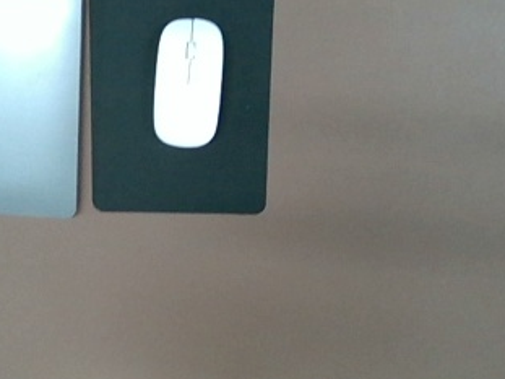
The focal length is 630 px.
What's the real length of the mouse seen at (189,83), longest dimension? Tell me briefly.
The actual length of the mouse seen at (189,83) is close to 11.6 centimeters.
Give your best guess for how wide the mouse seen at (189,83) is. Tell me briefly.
The mouse seen at (189,83) has a width of 6.0 centimeters.
